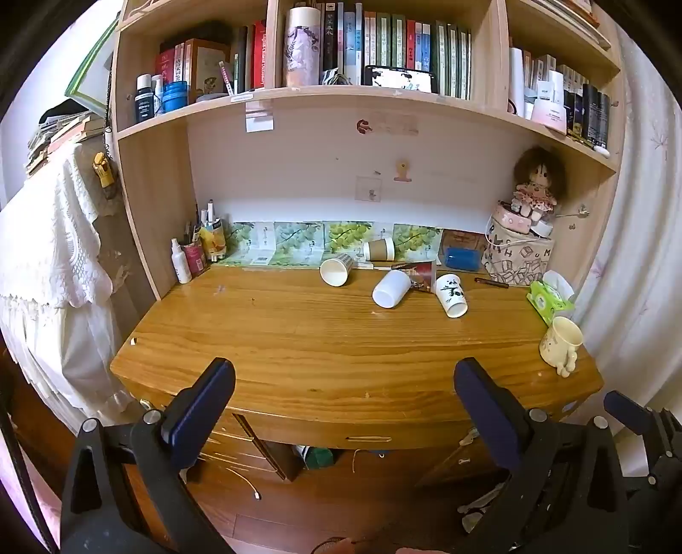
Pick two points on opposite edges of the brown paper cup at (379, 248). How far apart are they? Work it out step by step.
True size ≈ 9.0 cm
Endpoints: (362, 250), (394, 248)
Size in the image = sqrt((394 - 362)^2 + (250 - 248)^2) = 32 px
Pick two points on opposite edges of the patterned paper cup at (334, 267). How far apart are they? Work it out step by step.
True size ≈ 7.2 cm
Endpoints: (322, 262), (349, 274)
Size in the image = sqrt((349 - 322)^2 + (274 - 262)^2) = 30 px
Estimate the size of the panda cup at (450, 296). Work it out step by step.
True size ≈ 10.4 cm
Endpoints: (444, 274), (457, 318)
Size in the image = sqrt((457 - 444)^2 + (318 - 274)^2) = 46 px
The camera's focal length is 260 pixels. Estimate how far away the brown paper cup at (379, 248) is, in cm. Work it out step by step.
Distance from the camera = focal length * true size / size in the image = 260 * 9.0 / 32 = 73.1 cm
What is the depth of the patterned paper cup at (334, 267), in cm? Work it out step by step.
Distance from the camera = focal length * true size / size in the image = 260 * 7.2 / 30 = 62.4 cm
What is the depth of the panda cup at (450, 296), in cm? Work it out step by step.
Distance from the camera = focal length * true size / size in the image = 260 * 10.4 / 46 = 58.8 cm
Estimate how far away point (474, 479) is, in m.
0.747
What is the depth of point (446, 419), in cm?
35.6
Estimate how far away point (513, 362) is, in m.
0.439
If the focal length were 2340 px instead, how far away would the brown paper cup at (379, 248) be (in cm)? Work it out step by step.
Distance from the camera = focal length * true size / size in the image = 2340 * 9.0 / 32 = 658.1 cm
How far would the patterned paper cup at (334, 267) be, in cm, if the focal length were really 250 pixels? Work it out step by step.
Distance from the camera = focal length * true size / size in the image = 250 * 7.2 / 30 = 60.0 cm
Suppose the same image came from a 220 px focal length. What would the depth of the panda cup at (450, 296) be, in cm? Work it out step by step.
Distance from the camera = focal length * true size / size in the image = 220 * 10.4 / 46 = 49.7 cm
